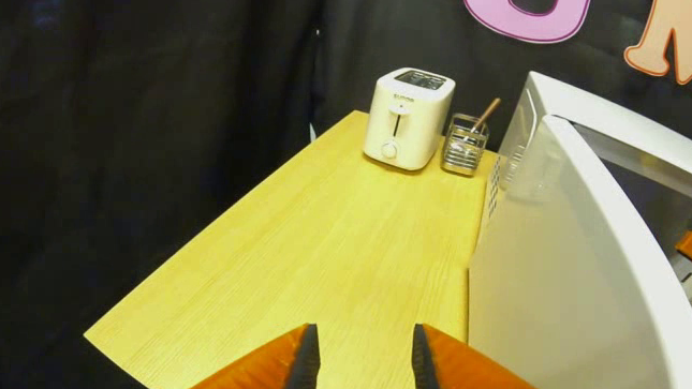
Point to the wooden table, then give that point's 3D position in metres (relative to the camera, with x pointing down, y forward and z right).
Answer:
(318, 272), at (0.100, 0.375, -0.032)

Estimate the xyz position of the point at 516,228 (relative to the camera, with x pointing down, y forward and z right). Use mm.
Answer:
(37, 288, 157)

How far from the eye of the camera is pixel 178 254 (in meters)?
0.36

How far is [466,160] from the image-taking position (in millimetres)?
601

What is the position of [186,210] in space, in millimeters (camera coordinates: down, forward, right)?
(37, 615, -310)

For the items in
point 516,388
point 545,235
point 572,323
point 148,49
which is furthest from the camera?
point 148,49

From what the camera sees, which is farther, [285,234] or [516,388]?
[285,234]

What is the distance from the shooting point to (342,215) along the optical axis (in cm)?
46.5

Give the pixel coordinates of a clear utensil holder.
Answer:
(465, 148)

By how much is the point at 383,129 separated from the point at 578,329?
47.2 centimetres

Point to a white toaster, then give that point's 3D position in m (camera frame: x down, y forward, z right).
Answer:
[408,117], at (-0.141, 0.532, 0.099)

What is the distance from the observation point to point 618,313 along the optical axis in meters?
0.11

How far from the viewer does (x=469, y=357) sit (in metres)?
0.11

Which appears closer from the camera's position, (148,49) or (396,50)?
(148,49)

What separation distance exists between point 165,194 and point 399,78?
47.8 centimetres

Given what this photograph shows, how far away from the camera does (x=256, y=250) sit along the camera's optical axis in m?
0.39

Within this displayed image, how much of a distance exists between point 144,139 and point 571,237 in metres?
0.56

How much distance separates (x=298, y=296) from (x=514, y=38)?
691 millimetres

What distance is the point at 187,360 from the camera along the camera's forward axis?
25.4 cm

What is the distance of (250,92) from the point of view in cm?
66.2
